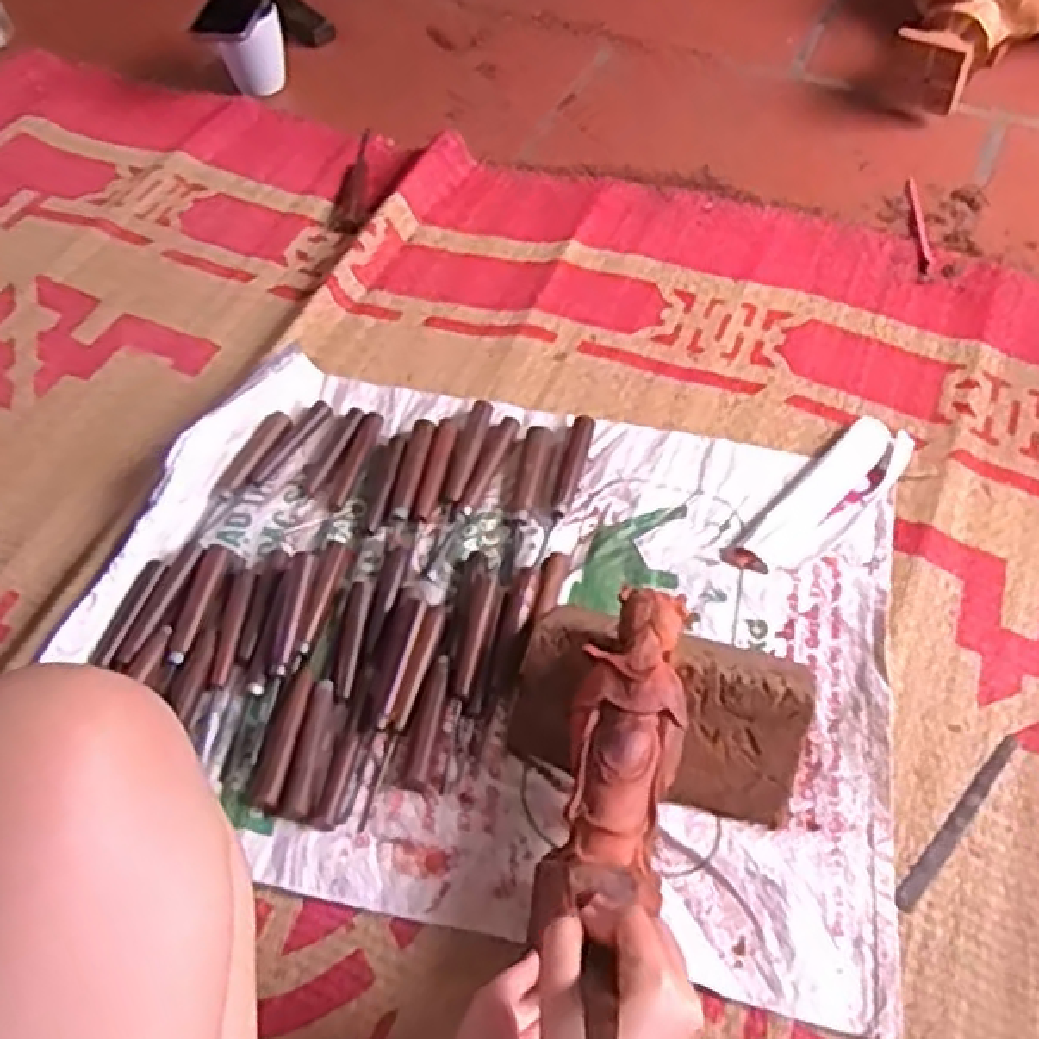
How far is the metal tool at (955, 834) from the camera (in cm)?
72.0
